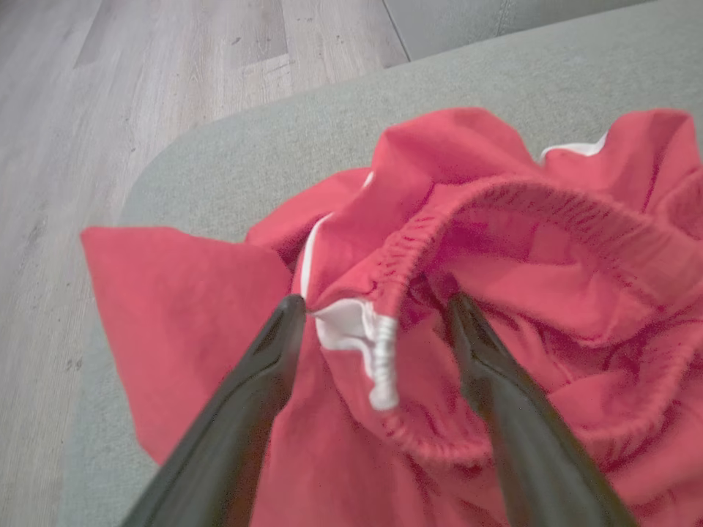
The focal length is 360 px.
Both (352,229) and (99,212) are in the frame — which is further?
(99,212)

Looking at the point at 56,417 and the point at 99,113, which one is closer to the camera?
the point at 56,417

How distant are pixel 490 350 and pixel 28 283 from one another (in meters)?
1.047

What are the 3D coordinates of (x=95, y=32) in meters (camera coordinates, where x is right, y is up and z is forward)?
(-0.944, 0.854, 1.363)

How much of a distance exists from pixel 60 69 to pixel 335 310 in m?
1.697

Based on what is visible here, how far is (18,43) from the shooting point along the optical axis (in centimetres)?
149.8

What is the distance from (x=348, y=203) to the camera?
118 mm

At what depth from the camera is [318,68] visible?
0.956m

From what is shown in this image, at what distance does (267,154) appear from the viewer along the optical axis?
0.269 meters

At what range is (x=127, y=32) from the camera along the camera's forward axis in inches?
51.20

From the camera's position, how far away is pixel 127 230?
12.0cm

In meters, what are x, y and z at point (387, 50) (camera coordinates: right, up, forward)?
(0.094, 0.551, 0.934)

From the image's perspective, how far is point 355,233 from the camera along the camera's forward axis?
0.120 meters

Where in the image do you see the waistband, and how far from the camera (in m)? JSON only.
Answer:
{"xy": [529, 199], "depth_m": 0.090}

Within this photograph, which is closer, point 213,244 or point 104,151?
point 213,244

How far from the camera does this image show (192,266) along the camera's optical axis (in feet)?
0.390

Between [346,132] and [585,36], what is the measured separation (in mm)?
190

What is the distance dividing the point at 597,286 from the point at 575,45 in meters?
0.244
